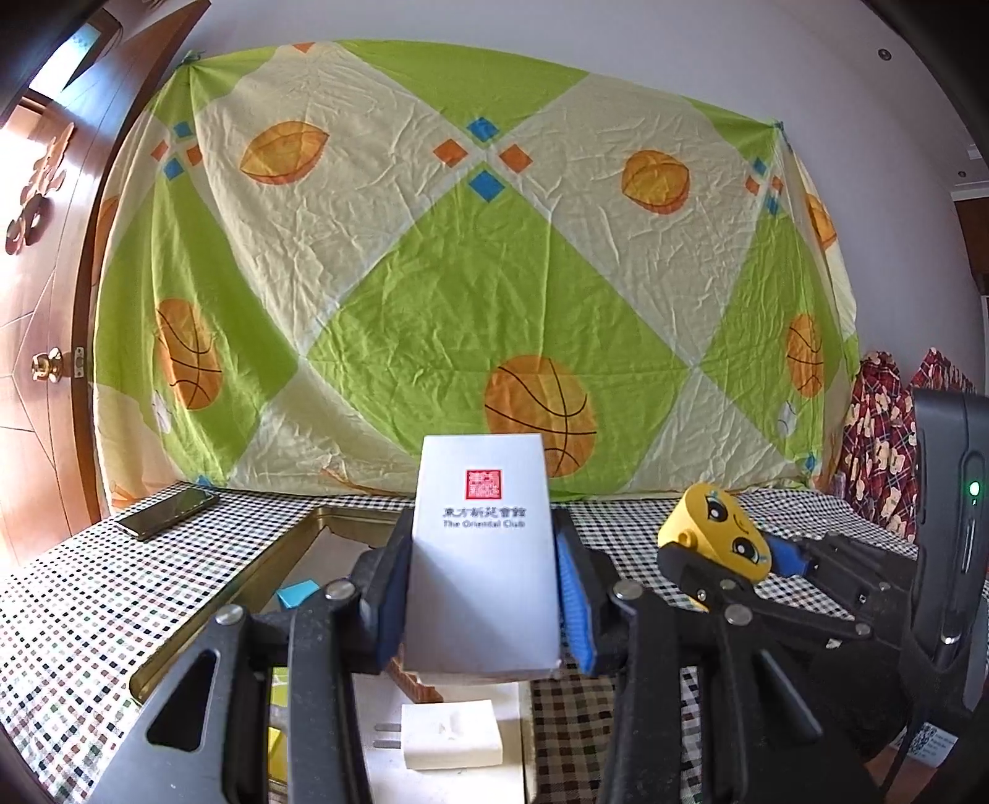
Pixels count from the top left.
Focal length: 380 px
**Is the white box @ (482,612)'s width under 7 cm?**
Yes

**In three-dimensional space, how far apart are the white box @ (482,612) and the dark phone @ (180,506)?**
Approx. 50 cm

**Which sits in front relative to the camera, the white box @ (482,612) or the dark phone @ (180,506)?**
The white box

